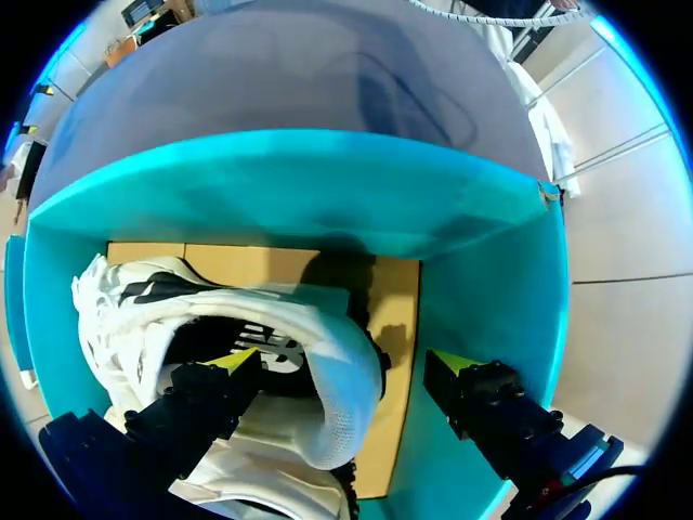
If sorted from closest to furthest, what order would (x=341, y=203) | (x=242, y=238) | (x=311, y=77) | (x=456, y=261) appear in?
(x=341, y=203) < (x=456, y=261) < (x=242, y=238) < (x=311, y=77)

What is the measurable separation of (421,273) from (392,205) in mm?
117

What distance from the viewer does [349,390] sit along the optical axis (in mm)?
65

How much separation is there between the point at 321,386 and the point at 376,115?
245mm

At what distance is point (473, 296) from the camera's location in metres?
0.11

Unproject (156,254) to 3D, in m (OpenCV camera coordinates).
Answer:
(-0.188, -0.011, 0.172)

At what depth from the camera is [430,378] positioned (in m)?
0.09

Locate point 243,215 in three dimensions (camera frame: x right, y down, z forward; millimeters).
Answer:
(-47, -24, 98)

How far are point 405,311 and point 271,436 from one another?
0.14 meters

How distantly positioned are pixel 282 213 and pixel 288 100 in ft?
0.64

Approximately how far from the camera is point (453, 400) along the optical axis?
6.9 centimetres

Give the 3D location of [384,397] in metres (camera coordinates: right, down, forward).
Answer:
(0.035, 0.116, 0.176)

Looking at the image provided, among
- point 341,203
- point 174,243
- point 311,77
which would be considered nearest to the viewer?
point 341,203

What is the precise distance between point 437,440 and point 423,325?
0.302 feet

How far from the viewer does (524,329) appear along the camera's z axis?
0.07 meters

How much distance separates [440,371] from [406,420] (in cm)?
13.1

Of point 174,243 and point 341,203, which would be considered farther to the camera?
point 174,243

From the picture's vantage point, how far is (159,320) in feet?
0.24

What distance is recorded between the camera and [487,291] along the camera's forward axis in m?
0.10

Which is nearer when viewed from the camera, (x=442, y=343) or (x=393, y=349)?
(x=442, y=343)

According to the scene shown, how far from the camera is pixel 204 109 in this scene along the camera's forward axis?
193 millimetres

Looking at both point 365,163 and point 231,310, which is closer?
point 365,163

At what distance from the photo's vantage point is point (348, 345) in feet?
0.28
